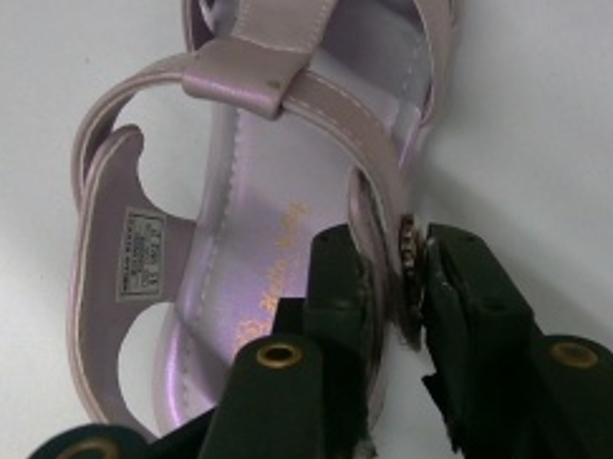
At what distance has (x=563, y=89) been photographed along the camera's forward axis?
0.15m

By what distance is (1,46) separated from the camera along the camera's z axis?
18.2 cm

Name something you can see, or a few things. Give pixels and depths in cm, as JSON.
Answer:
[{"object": "sandal", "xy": [253, 172], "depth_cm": 15.4}]

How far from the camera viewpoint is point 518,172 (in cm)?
14.8

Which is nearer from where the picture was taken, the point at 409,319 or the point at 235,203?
the point at 409,319

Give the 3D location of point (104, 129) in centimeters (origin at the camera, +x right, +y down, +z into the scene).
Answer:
(-4.1, -2.0, 11.5)

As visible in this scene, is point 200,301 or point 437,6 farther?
point 200,301

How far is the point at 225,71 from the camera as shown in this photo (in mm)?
84

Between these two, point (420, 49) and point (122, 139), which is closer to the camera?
point (122, 139)

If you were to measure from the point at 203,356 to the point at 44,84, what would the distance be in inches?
3.99

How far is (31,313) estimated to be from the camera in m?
0.16

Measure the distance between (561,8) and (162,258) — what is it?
132 millimetres

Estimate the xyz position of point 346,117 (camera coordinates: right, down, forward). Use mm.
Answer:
(7, -18, 87)

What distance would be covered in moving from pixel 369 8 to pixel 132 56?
0.244 ft

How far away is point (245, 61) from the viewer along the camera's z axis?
8.7 cm

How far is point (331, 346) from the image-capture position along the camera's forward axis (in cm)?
7.6

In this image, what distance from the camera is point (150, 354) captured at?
154mm
